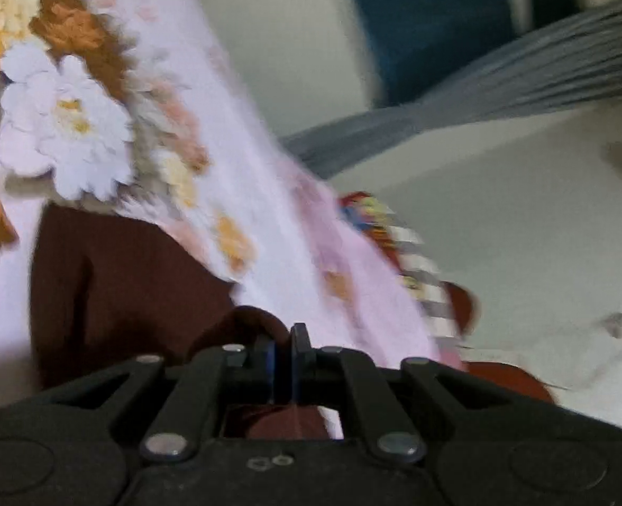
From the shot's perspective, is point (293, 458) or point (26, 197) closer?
point (293, 458)

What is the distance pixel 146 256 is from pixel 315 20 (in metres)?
1.57

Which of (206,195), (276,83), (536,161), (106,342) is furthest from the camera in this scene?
(536,161)

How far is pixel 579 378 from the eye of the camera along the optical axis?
116.3 cm

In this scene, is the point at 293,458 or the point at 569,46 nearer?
the point at 293,458

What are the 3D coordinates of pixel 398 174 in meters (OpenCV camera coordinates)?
(0.480, -0.426, 2.101)

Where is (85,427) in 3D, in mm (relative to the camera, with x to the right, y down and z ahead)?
(-41, 33, 60)

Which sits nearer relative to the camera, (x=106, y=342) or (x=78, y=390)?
(x=78, y=390)

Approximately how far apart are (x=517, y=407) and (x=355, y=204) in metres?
1.09

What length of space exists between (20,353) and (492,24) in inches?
85.99

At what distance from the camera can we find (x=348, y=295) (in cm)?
90.5

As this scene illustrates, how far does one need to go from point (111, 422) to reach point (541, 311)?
167.2 centimetres

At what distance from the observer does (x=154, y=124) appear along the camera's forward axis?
34.3 cm

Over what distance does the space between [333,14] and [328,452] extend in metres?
1.76

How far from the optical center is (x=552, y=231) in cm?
161.1

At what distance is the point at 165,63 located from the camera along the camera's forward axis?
0.42 meters

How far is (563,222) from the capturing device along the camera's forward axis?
161.4cm

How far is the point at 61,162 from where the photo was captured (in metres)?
0.20

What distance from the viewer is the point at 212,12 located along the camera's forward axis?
52.71 inches

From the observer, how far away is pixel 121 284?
0.703 ft

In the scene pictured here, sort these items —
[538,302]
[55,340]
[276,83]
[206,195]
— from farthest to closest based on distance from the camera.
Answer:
[276,83] → [538,302] → [206,195] → [55,340]

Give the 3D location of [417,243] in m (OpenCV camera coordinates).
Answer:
(0.339, -0.030, 1.231)

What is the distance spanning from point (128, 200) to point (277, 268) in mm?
362
